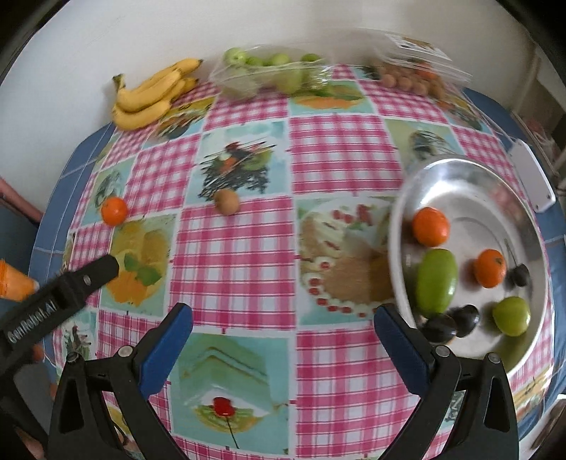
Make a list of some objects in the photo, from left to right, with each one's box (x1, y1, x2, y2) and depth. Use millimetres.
- orange plastic object: [100, 196, 128, 226]; 207 mm
- yellow banana bunch: [112, 58, 202, 130]; 280 mm
- clear plastic fruit container: [210, 42, 333, 101]; 222 mm
- green fruit: [246, 56, 264, 67]; 275 mm
- green fruit: [269, 53, 291, 66]; 264 mm
- green fruit: [276, 69, 302, 95]; 241 mm
- orange plastic object: [412, 207, 450, 247]; 146 mm
- green fruit: [416, 249, 458, 318]; 129 mm

